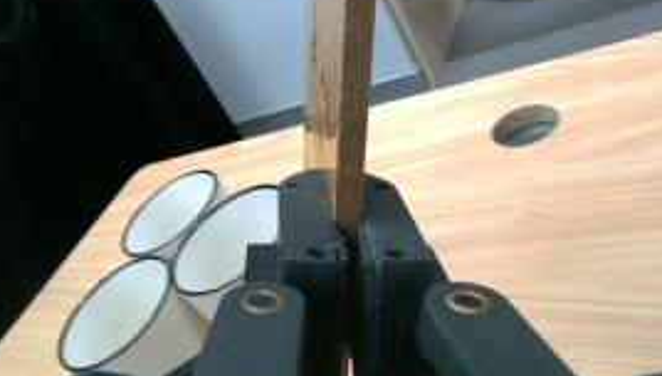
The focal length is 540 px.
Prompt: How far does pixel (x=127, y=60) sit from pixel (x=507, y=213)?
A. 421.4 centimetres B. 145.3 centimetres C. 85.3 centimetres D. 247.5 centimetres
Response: B. 145.3 centimetres

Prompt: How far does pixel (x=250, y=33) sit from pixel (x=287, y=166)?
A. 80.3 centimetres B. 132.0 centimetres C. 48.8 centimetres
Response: B. 132.0 centimetres

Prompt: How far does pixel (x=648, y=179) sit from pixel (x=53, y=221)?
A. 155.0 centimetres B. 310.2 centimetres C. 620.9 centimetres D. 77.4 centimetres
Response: A. 155.0 centimetres

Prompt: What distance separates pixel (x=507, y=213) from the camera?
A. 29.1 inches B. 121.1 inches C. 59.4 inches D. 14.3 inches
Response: D. 14.3 inches

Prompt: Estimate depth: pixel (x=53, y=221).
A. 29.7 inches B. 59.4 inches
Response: B. 59.4 inches

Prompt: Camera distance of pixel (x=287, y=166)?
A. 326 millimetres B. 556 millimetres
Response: B. 556 millimetres

